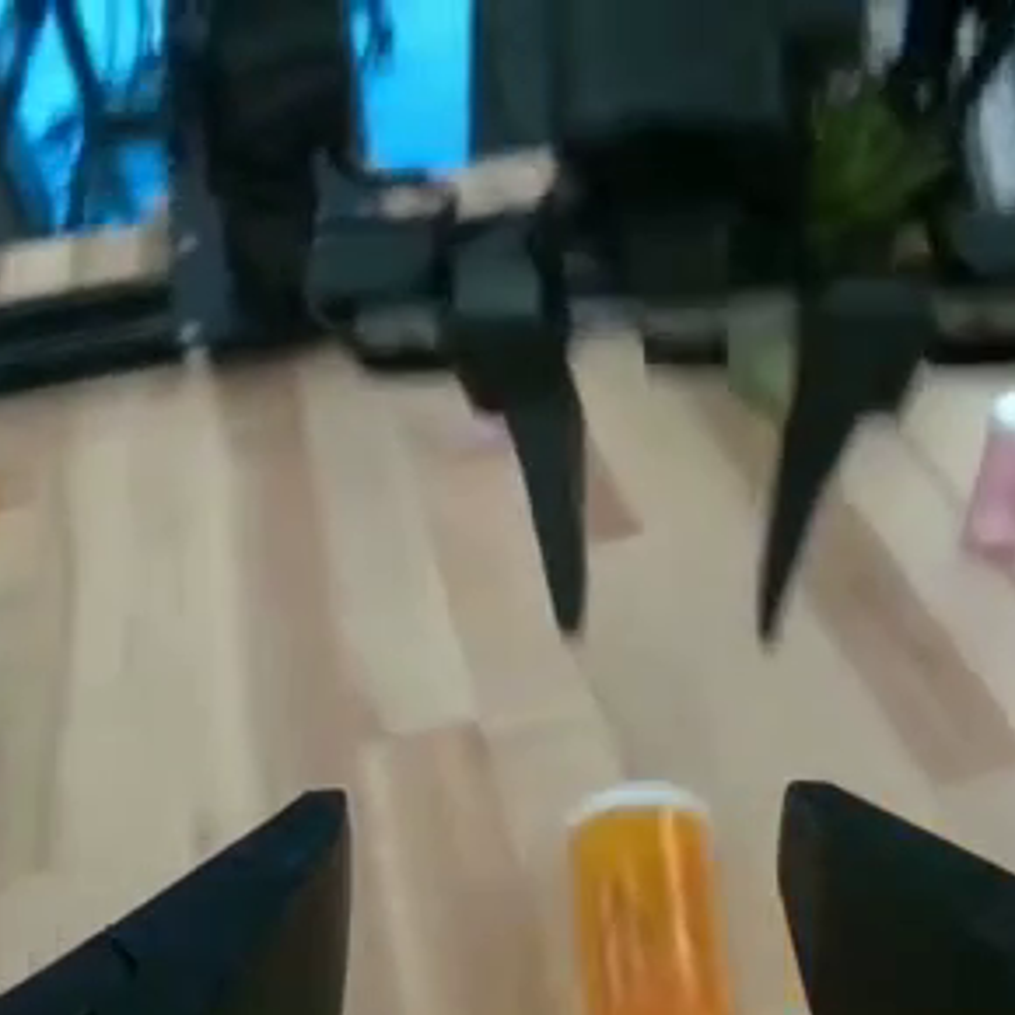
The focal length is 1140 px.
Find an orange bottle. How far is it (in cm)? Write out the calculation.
Pixel: (645, 922)
Endpoints: (579, 934), (715, 917)
Size in pixels = √((715 - 579)² + (934 - 917)²) = 137 px
Actual size ≈ 3.8 cm
Depth = focal length × actual size / size in pixels = 1140 × 3.8 / 137 = 31.6 cm
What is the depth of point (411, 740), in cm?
41.2
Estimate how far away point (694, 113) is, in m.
0.22
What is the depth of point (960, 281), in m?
0.25
